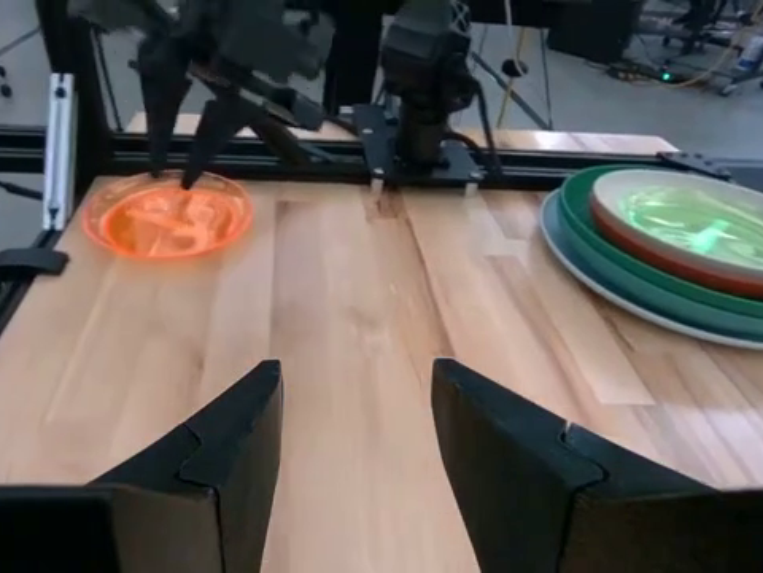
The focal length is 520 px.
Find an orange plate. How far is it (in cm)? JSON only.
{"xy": [151, 220], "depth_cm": 48.6}
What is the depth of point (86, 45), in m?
0.47
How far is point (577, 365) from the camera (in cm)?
37.8
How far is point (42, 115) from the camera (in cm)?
252.0
